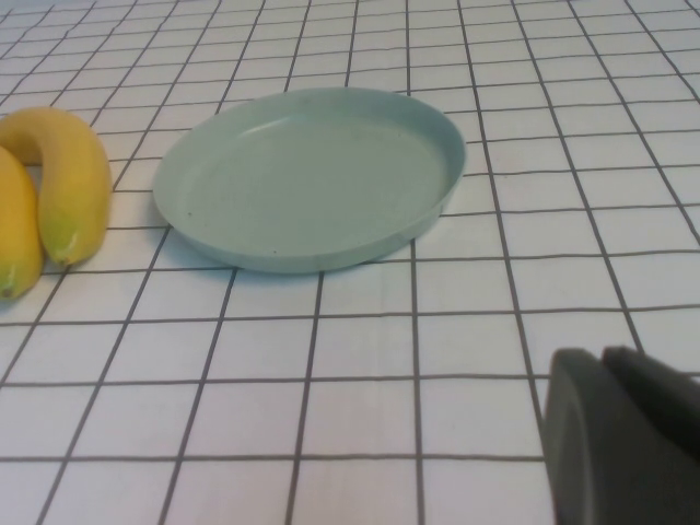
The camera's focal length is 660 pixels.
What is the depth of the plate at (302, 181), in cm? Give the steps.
Actual size: about 18.4 cm
Edges: (156, 201), (464, 160)
Size in the image = sqrt((464 - 156)^2 + (201 - 160)^2) = 311 px
Depth = focal length * actual size / size in the image = 660 * 18.4 / 311 = 39.0 cm
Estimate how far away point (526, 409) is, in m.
0.276
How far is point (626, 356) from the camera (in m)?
0.112
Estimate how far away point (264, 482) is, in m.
0.260
